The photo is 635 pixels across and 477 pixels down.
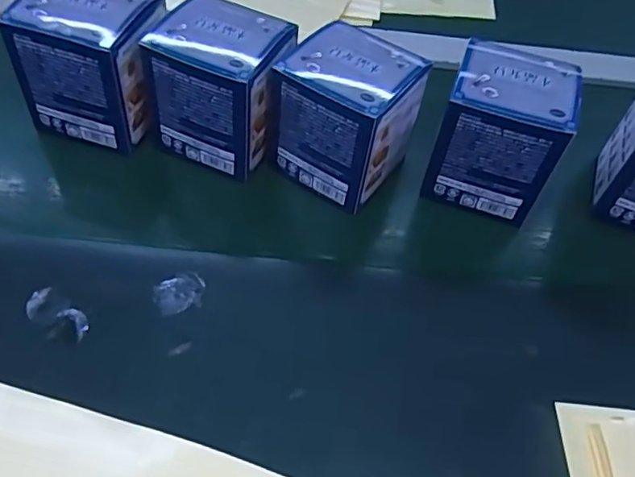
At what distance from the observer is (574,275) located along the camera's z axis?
44.6 cm

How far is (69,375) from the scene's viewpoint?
0.306 m

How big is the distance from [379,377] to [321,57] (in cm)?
21.1

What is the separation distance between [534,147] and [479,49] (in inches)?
3.22

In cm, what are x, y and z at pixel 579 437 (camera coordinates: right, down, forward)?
(14.7, 11.2, 30.9)

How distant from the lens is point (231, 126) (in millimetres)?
377

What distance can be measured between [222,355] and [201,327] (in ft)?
0.076

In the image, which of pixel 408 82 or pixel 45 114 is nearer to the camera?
pixel 408 82

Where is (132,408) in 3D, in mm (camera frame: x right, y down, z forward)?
(-99, 91, 295)

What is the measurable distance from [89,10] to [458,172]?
0.906 feet

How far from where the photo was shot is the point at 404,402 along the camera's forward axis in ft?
1.045

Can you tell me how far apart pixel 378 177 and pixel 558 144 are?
0.402ft

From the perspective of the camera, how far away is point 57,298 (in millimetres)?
338

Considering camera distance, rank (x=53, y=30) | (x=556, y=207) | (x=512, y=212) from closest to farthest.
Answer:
(x=53, y=30) < (x=512, y=212) < (x=556, y=207)

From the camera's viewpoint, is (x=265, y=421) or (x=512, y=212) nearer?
(x=265, y=421)

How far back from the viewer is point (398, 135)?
0.397 m

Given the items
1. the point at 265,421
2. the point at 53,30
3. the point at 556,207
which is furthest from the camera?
the point at 556,207

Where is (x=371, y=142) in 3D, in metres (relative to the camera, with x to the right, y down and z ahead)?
(0.036, -0.063, 0.359)

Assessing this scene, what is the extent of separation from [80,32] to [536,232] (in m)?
0.371

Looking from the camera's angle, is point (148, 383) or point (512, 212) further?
point (512, 212)

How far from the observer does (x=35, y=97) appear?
15.78 inches

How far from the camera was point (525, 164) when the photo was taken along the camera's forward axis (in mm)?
371

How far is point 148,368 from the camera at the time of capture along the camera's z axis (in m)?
0.312
